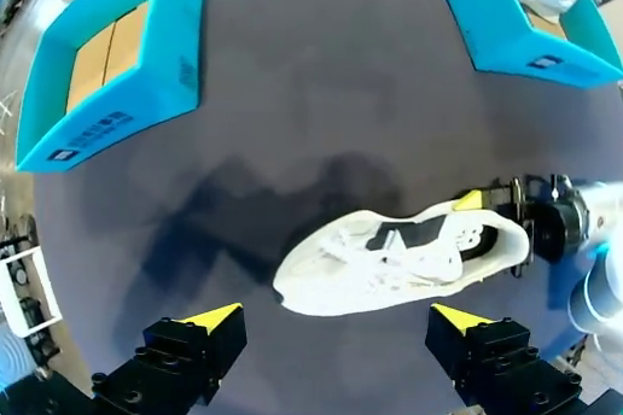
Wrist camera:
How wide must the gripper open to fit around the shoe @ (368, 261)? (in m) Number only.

0.094

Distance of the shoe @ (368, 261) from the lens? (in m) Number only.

0.254

